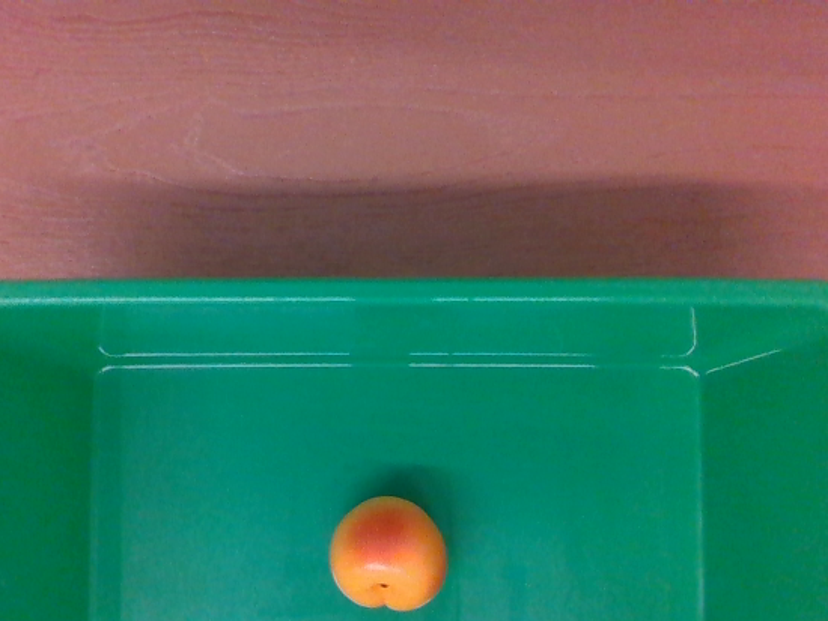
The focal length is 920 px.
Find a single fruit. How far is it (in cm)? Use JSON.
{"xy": [389, 554], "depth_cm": 46.4}
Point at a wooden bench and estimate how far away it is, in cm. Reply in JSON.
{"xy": [316, 136], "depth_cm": 53.0}
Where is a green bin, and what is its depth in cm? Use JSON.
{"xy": [15, 496], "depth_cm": 44.9}
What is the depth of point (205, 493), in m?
0.52
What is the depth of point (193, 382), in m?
0.53
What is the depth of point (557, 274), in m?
0.52
